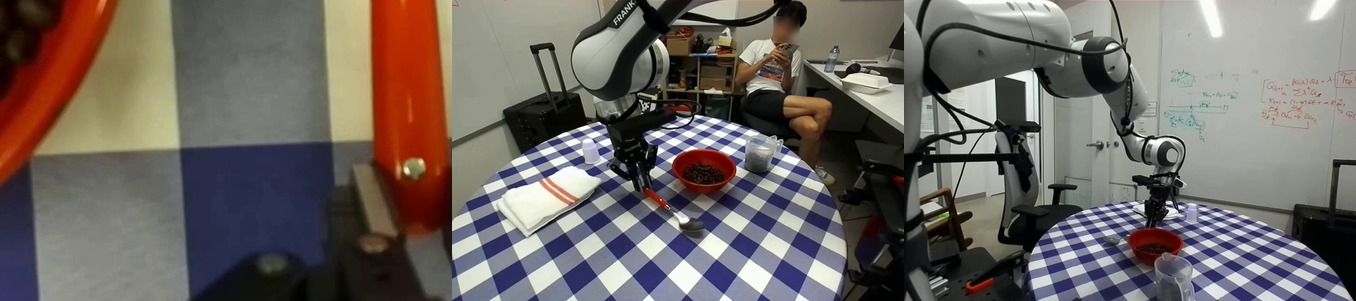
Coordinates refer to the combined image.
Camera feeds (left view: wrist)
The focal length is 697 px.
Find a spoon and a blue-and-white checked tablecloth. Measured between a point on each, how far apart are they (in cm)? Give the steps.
Spoon: at (404, 32), depth ≈ 16.4 cm
Blue-and-white checked tablecloth: at (248, 70), depth ≈ 18.3 cm
Gap in the image plane ≈ 3.9 cm
Depth gap = 18.3 - 16.4 = 1.9 cm
Total distance = √(gap in the image plane² + depth gap²) = √(3.9² + 1.9²) = 4.3 cm
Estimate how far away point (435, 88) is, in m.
0.166
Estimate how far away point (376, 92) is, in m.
0.169
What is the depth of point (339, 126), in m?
0.183
